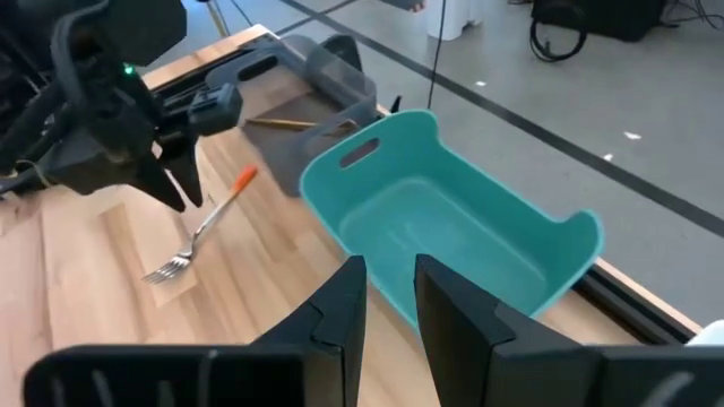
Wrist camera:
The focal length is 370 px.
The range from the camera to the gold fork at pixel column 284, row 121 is 48.3 cm.
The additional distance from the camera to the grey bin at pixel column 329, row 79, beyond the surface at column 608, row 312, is 21.4 cm.
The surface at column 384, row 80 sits 205.0 cm from the camera.
